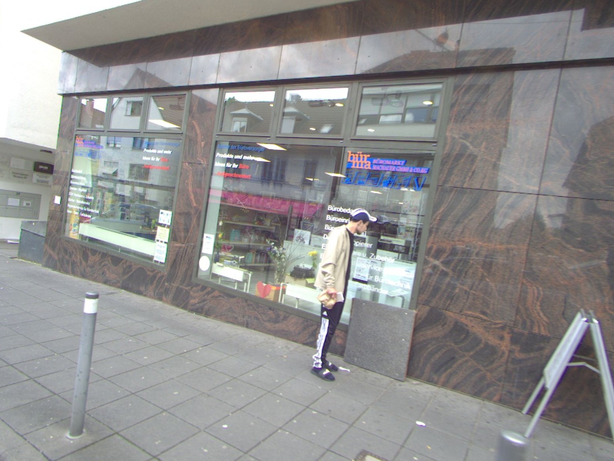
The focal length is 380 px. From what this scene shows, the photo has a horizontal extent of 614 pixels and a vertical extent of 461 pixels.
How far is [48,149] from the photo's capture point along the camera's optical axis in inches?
414

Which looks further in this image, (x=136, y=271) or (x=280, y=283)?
(x=136, y=271)

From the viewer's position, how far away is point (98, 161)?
26.4 ft

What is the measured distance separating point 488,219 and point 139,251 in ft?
17.9

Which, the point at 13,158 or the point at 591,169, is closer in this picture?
the point at 591,169

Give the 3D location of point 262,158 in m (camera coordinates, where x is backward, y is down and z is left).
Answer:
(-11.38, -2.07, 1.34)

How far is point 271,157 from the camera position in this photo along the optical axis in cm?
1125

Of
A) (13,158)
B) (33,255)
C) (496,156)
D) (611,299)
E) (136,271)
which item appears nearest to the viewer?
(611,299)

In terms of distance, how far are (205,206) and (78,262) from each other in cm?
354

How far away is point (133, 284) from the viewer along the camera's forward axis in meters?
6.39

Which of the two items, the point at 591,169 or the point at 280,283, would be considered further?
the point at 280,283

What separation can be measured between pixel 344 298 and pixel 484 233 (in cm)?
149

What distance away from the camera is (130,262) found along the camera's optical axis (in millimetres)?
6480

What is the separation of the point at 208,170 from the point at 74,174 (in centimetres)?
398

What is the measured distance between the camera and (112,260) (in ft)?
22.1

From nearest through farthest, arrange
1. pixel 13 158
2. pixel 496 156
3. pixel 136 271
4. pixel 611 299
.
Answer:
pixel 611 299, pixel 496 156, pixel 136 271, pixel 13 158

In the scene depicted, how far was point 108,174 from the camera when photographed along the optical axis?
8.22 metres

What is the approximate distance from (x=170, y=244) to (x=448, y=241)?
13.7ft

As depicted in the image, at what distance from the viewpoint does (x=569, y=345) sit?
3178mm

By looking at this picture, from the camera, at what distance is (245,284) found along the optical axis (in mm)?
5329

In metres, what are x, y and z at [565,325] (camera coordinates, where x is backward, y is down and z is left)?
(-3.34, 0.80, -2.25)

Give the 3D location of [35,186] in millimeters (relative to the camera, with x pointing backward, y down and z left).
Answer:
(-12202, -1374, 8887)

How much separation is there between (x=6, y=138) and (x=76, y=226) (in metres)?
4.09
